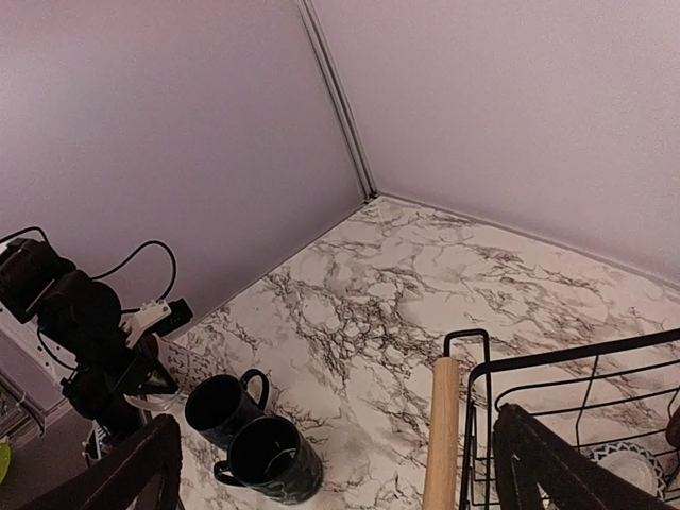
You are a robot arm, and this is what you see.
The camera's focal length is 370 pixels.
Does the surface at column 492, row 219 appear closer to the camera than the surface at column 181, row 301 in this picture?
Options: Yes | No

No

depth from camera for the surface at column 455, row 62
Options: 1159 mm | 543 mm | 793 mm | 1692 mm

543 mm

Taking depth into account, what's the distance between the surface at column 492, row 219 and the surface at column 455, row 62?
Options: 1173 mm | 312 mm | 605 mm

312 mm

please estimate depth for the surface at column 107, row 220
Options: 643 mm | 1367 mm

643 mm

